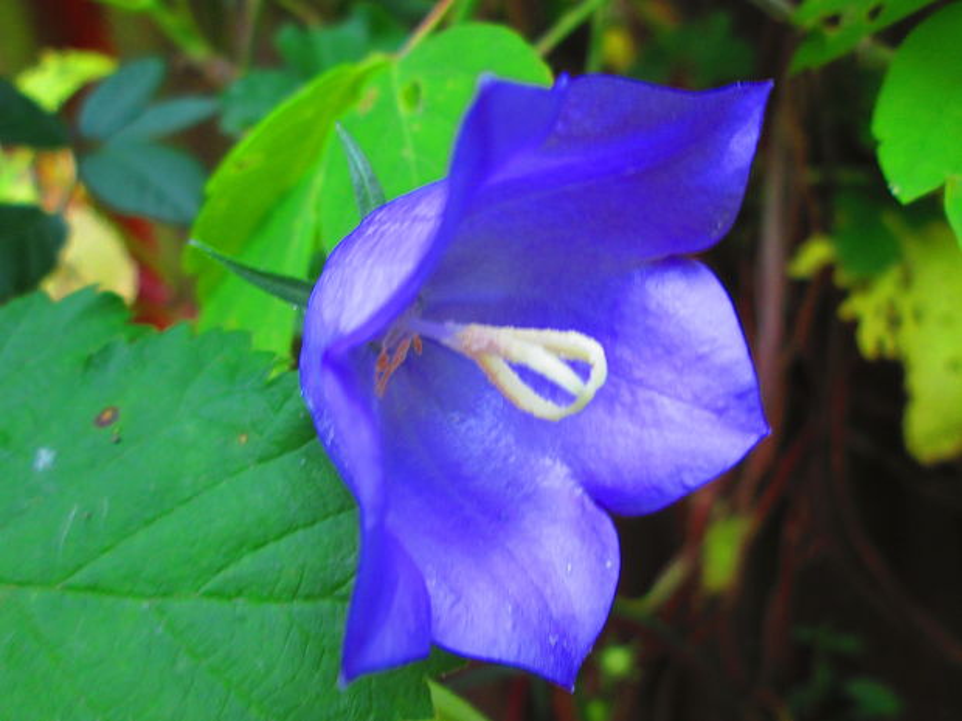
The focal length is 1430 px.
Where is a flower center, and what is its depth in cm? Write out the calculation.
Pixel: (505, 357)
Edges: (384, 341), (607, 376)
Span in pixels = √((607 - 384)² + (376 - 341)²) = 226 px
Real span ≈ 1.6 cm
Distance = focal length · real span / span in pixels = 1430 · 1.6 / 226 = 10.1 cm
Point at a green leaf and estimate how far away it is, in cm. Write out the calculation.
Pixel: (272, 208)
Edges: (225, 326), (334, 68)
Span in pixels = √((334 - 225)² + (326 - 68)²) = 280 px
Real span ≈ 2.5 cm
Distance = focal length · real span / span in pixels = 1430 · 2.5 / 280 = 12.8 cm
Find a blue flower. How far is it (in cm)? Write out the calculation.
Pixel: (534, 365)
Edges: (413, 658), (646, 86)
Span in pixels = √((646 - 413)² + (658 - 86)²) = 618 px
Real span ≈ 4.2 cm
Distance = focal length · real span / span in pixels = 1430 · 4.2 / 618 = 9.7 cm
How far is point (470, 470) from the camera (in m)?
0.101
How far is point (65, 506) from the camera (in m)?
0.104
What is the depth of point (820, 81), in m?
0.146
